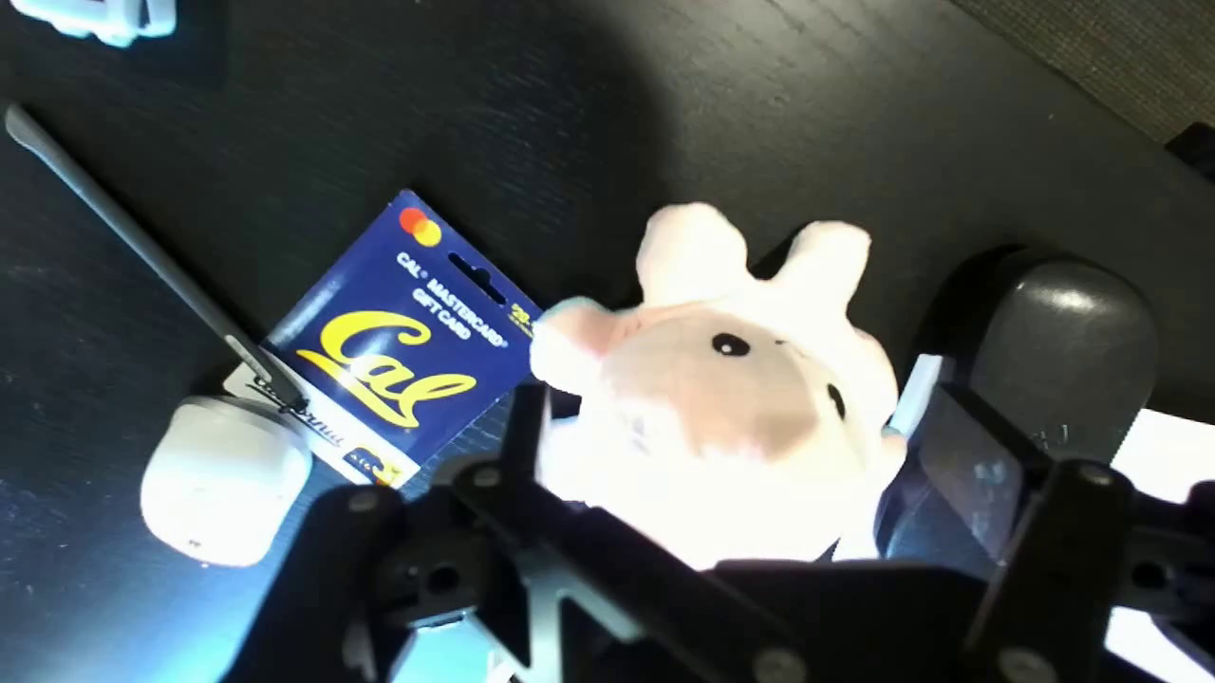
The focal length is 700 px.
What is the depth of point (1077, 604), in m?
0.081
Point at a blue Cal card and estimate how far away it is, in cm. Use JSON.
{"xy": [399, 344], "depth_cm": 30.9}
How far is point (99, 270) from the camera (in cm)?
29.5
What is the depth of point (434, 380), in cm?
31.7
